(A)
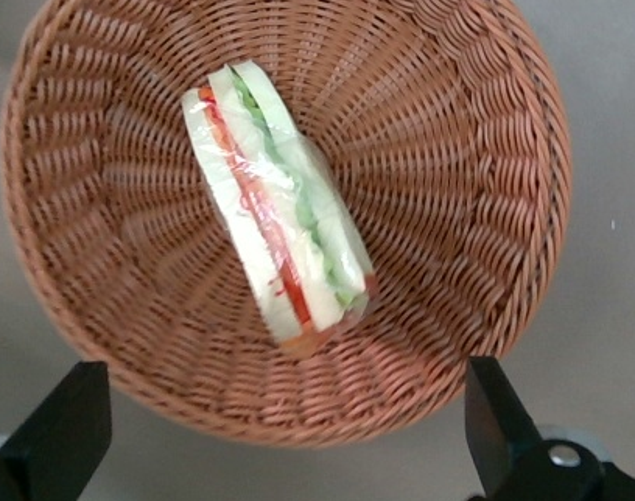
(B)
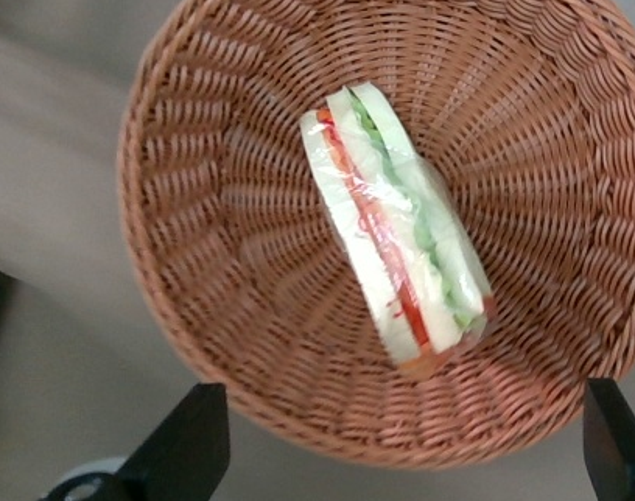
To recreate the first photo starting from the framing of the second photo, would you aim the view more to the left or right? Right
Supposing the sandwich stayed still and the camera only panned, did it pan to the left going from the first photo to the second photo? Yes
